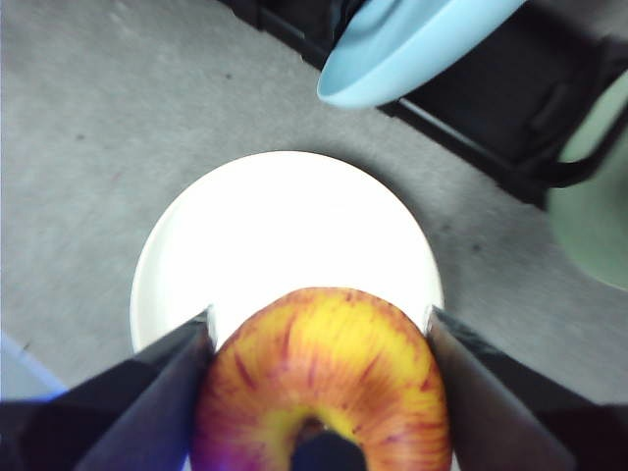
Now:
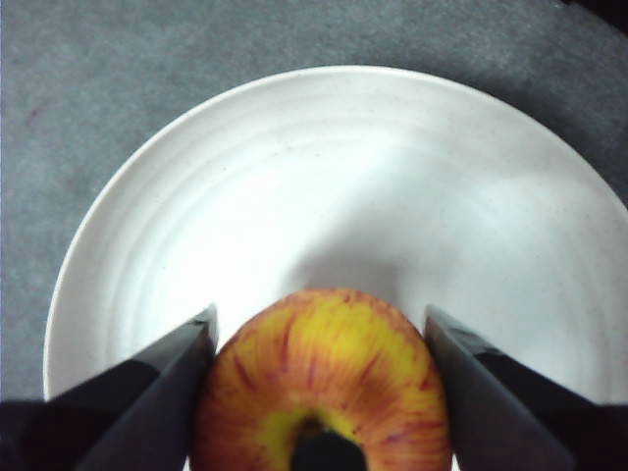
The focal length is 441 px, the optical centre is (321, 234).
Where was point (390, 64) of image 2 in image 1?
[308, 146]
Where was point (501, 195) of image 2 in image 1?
[360, 209]
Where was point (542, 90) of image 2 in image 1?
[383, 158]
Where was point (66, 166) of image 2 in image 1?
[136, 203]
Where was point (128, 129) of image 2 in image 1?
[171, 182]
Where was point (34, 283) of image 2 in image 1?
[117, 269]
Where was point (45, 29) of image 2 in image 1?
[123, 130]
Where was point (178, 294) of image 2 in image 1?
[200, 269]
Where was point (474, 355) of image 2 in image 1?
on the gripper
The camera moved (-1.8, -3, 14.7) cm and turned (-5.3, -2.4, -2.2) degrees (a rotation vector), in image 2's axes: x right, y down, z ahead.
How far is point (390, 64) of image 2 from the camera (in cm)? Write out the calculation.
In image 1: (308, 146)
Lens distortion: small
Without the rotation = (308, 146) rotated by (5.3, 2.4, 2.2) degrees = (331, 103)
Shift in x = 331 − 390 = -59 px
Pixels from centre = 331 − 321 = 10 px
Depth = (focal length × move right − pixels from centre × move ahead) / shift = (441 × (-1.8) − 10 × 14.7) / (-59) = (-793.8 − 147) / (-59) = -940.8 / (-59) = 15.9 cm
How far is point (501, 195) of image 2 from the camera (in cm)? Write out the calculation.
In image 1: (360, 209)
Lens distortion: small
Without the rotation = (360, 209) rotated by (5.3, 2.4, 2.2) degrees = (381, 169)
Shift in x = 381 − 501 = -120 px
Pixels from centre = 381 − 321 = 60 px
Depth = (focal length × move right − pixels from centre × move ahead) / shift = (441 × (-1.8) − 60 × 14.7) / (-120) = (-793.8 − 882) / (-120) = -1675.8 / (-120) = 14.0 cm
